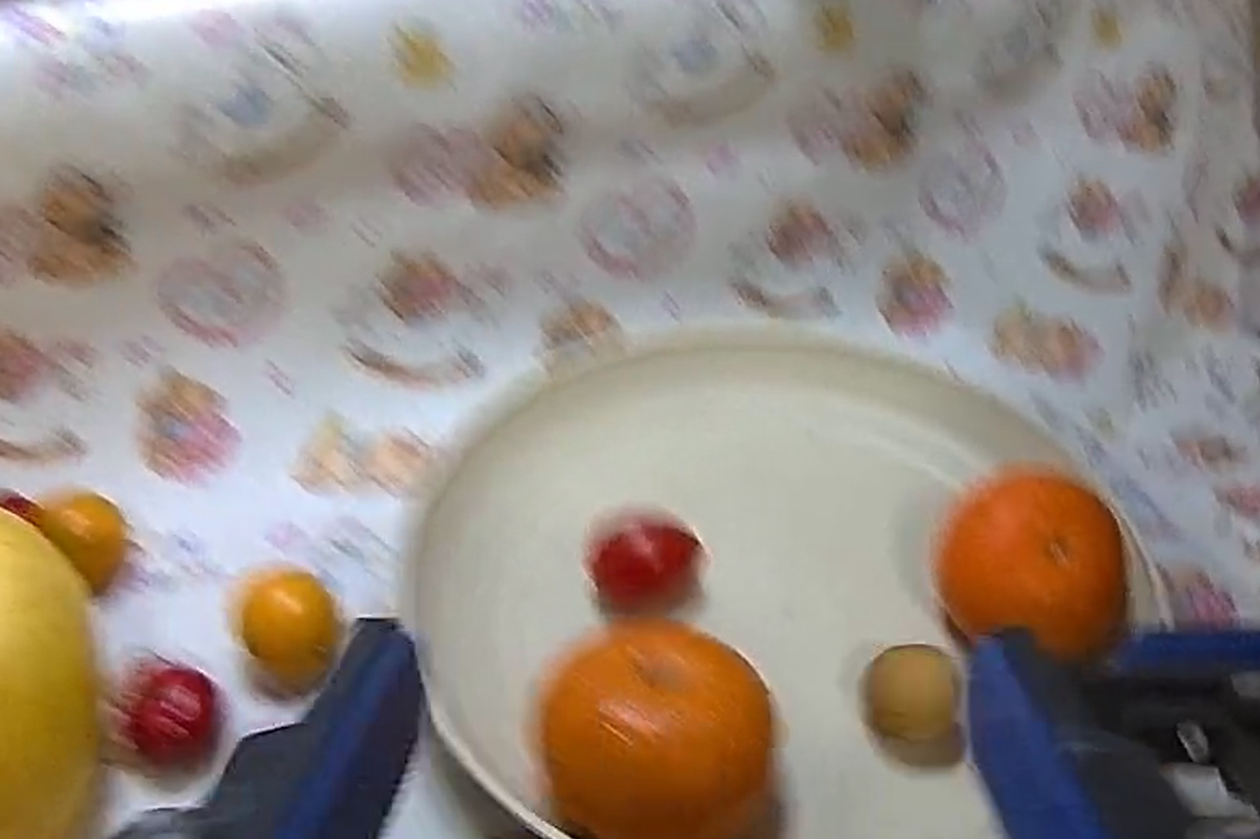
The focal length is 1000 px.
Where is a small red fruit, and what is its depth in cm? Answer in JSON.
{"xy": [651, 556], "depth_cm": 24.8}
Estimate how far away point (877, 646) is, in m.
0.249
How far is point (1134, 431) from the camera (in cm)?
39.0
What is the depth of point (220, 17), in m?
0.228
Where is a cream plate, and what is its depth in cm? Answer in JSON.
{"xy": [813, 460], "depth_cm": 30.6}
